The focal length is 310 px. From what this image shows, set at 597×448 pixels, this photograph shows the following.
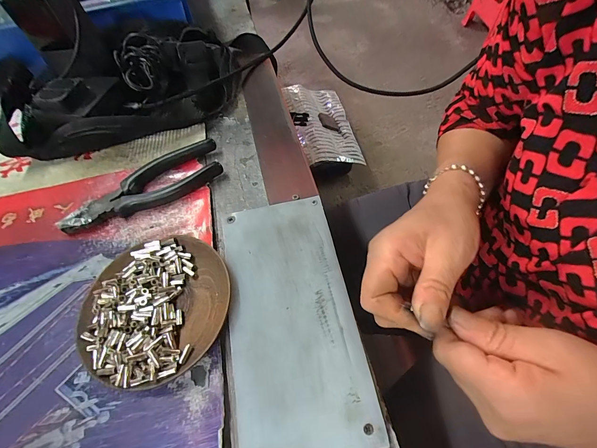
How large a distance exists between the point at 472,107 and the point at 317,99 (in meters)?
0.99

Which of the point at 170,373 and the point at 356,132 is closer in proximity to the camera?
the point at 170,373

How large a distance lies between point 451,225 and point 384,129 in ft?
3.76

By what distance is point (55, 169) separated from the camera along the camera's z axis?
0.35m

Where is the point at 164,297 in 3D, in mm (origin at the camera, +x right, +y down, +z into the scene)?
(-107, 59, 244)

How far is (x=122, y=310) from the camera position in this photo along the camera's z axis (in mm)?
232

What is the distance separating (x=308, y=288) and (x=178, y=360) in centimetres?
10.7

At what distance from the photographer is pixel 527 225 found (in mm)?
220

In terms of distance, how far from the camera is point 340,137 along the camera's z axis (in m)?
1.14

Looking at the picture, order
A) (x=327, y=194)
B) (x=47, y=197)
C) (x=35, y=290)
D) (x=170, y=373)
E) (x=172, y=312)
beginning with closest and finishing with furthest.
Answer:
(x=170, y=373)
(x=172, y=312)
(x=35, y=290)
(x=47, y=197)
(x=327, y=194)

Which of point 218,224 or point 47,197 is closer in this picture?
point 218,224

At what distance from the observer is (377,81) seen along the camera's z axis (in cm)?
144.6

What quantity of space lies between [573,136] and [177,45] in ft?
1.31

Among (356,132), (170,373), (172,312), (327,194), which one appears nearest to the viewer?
(170,373)

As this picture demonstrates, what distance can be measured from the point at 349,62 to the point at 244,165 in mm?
1413

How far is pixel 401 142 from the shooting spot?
123.2 cm

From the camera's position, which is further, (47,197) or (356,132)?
(356,132)

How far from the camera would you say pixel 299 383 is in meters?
0.21

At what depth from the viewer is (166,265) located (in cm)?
25.8

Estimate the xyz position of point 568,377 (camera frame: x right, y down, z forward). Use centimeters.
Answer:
(14.1, 8.0, 15.9)

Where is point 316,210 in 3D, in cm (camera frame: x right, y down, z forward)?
(1.7, -1.2, 28.3)

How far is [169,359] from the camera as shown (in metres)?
0.21

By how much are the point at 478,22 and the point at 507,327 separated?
191.6 cm
